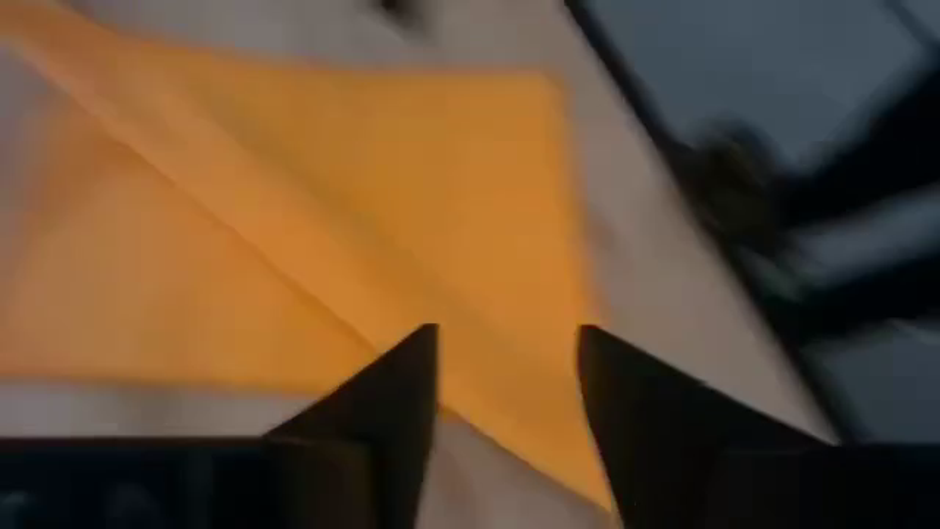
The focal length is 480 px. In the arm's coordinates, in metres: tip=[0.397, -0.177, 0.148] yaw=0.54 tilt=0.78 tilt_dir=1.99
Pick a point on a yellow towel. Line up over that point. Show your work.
Yellow towel: pixel (285, 210)
Where the gripper would land: (462, 426)
Gap right in the image: about -0.103 m
Gap up in the image: about 0.116 m
Image right, in the arm's axes = (cos(yaw), sin(yaw)) = (cos(0.54), sin(0.54)) = (0.858, 0.514)
Image up, in the arm's axes = (-sin(yaw), cos(yaw)) = (-0.514, 0.858)
Move = gap right * image right + gap up * image up = -0.103 * (0.858, 0.514) + 0.116 * (-0.514, 0.858) = (-0.148, 0.047) m
Target = tip + move = (0.397, -0.177) + (-0.148, 0.047) = (0.249, -0.130) m
Distance to move = sqrt((-0.148)^2 + 0.047^2) = 0.155 m
Already lined up (within 0.02 m)? 0.155 >= 0.02, so no
